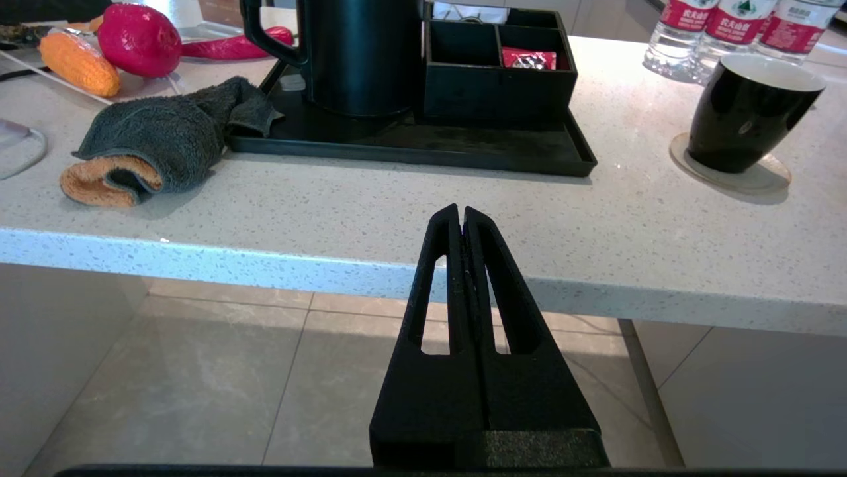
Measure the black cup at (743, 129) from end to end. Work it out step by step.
Real span ≈ 12.2 cm
Endpoints: (723, 171), (778, 60)
Apparent span = √((778 - 723)² + (171 - 60)²) = 124 px
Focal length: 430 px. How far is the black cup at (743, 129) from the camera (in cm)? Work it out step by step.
Depth = focal length · real span / apparent span = 430 · 12.2 / 124 = 42.3 cm
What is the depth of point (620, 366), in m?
1.273
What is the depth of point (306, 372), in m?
1.216
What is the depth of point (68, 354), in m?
1.077
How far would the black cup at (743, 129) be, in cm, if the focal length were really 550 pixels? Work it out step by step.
Depth = focal length · real span / apparent span = 550 · 12.2 / 124 = 54.1 cm
